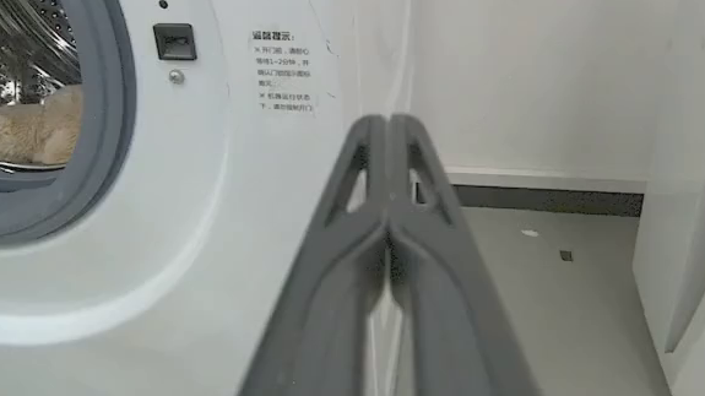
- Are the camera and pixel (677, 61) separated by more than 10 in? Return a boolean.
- true
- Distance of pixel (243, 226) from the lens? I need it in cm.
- 38.7 cm
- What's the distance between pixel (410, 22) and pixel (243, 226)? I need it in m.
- 0.450 m
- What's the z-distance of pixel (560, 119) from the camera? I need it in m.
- 0.884 m
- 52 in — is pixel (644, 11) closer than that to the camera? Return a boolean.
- true
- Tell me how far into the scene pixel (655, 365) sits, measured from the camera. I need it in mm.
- 735 mm
